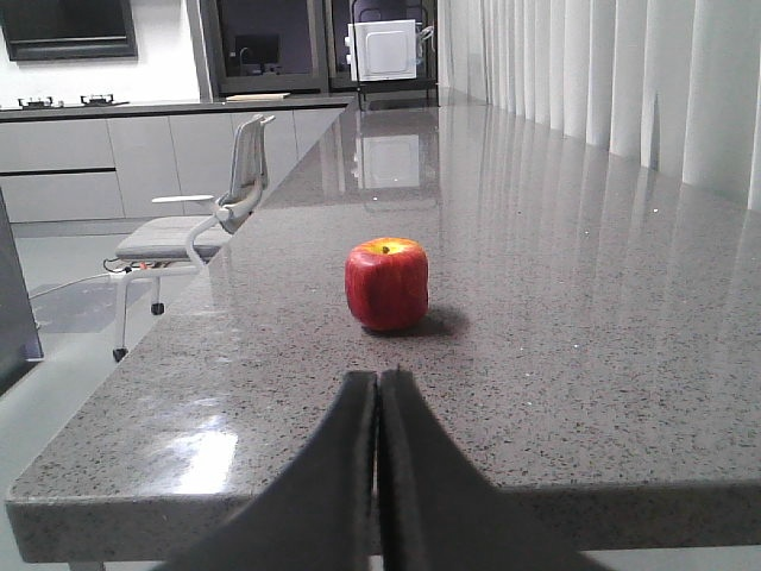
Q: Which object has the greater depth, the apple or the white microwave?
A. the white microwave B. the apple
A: A.
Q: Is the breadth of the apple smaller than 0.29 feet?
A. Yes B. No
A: A.
